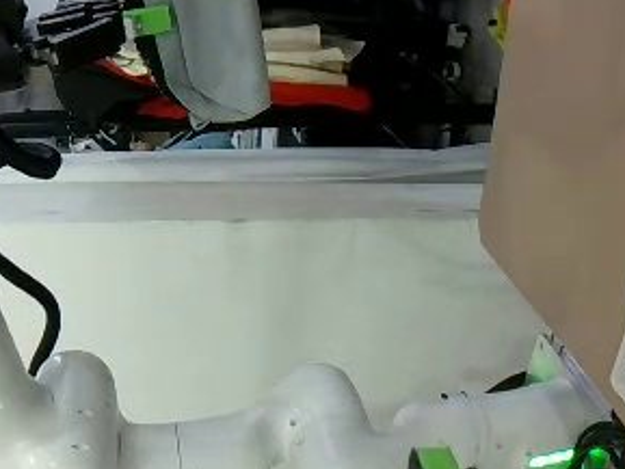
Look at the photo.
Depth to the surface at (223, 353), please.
201.0cm.
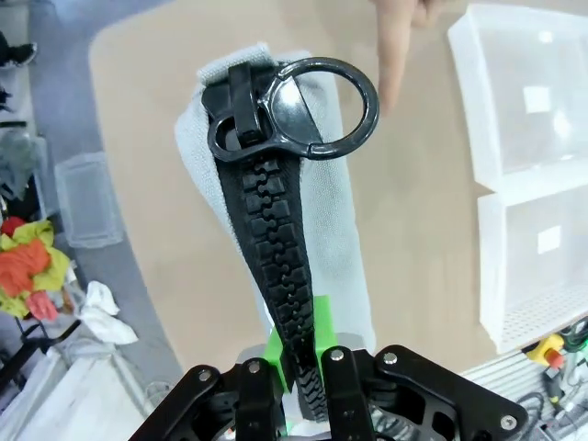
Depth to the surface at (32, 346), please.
125.5cm.
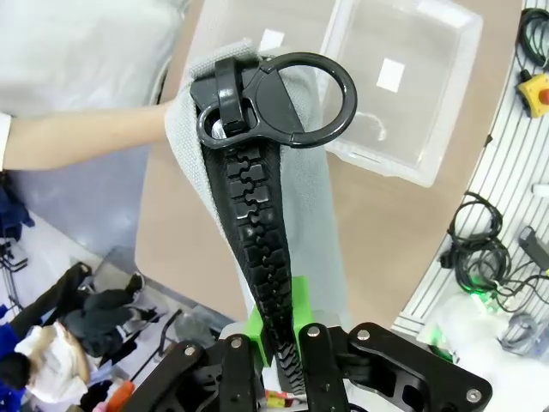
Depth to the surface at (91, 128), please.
35.5cm.
